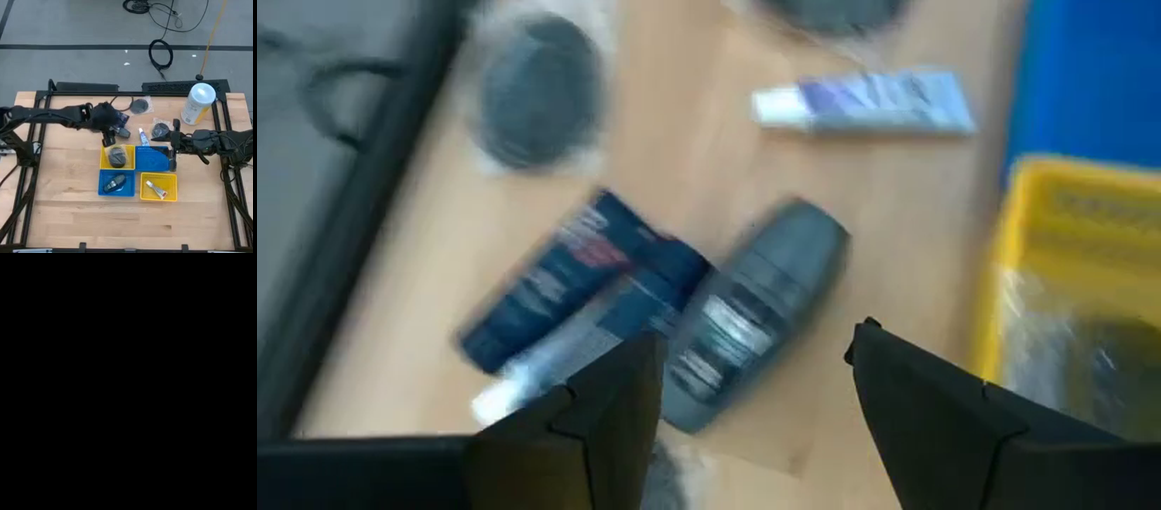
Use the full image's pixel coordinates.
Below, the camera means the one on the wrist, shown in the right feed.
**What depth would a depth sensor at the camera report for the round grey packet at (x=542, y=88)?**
Roughly 256 mm from the viewpoint.

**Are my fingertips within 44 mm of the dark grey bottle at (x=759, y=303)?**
No.

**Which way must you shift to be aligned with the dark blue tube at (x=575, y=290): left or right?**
Should be left.

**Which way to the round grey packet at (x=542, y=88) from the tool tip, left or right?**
Confirmed: left.

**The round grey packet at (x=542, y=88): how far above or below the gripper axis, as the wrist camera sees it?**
Just 58 mm up.

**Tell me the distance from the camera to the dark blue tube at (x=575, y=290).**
The camera is 218 mm from the dark blue tube at (x=575, y=290).

